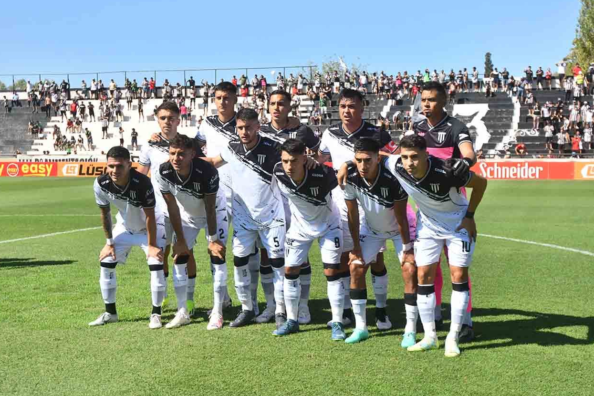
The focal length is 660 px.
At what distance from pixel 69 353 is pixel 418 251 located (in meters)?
3.80

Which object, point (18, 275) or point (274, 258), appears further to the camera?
point (18, 275)

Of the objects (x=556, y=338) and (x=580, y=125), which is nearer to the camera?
(x=556, y=338)

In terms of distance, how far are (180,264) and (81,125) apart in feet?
169

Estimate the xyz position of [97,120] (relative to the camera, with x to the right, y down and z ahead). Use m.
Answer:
(-17.30, -6.67, 57.43)

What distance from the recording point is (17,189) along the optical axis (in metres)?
33.7

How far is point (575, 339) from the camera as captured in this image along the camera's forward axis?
281 inches

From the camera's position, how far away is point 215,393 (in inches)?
222

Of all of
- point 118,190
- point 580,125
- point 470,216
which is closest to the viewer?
point 470,216

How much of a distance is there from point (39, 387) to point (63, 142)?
50805mm

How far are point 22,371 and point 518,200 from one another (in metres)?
22.4

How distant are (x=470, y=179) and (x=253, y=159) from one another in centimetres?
271

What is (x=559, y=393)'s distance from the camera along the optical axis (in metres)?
5.55

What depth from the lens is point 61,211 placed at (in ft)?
76.0

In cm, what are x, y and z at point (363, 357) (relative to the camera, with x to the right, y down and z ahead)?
(67, 160, 663)

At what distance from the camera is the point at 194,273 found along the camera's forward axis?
29.5ft

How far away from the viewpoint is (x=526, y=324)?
784 centimetres

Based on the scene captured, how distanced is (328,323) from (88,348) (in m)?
2.81

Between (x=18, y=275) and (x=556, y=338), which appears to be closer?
(x=556, y=338)

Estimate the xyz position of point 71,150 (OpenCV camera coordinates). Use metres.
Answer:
(-17.77, -3.75, 52.37)

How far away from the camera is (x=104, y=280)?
8.16 meters

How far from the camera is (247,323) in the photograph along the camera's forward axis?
8.13 meters

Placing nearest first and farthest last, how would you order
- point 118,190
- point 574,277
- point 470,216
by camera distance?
point 470,216 < point 118,190 < point 574,277
